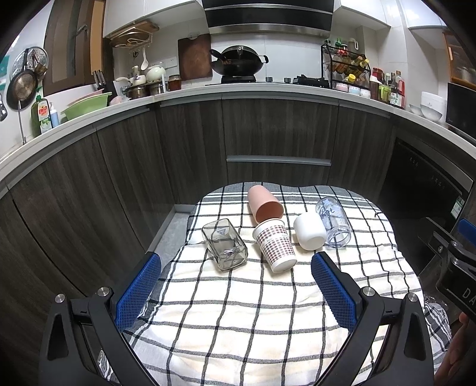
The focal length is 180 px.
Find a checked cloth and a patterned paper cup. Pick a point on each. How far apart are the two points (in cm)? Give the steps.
Checked cloth: pixel (248, 324), depth ~ 24.8 cm
Patterned paper cup: pixel (271, 236), depth ~ 33.9 cm
Offset across the image ~ 14.2 cm
Depth offset = 33.9 - 24.8 = 9.1 cm
Distance = sqrt(offset across the image**2 + depth offset**2) = sqrt(14.2**2 + 9.1**2) = 16.9 cm
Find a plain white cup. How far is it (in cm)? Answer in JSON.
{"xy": [309, 228], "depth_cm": 35.3}
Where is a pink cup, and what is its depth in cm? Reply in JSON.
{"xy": [265, 207], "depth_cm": 41.7}
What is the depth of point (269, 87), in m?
0.709
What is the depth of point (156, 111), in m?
0.844
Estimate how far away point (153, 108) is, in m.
0.829
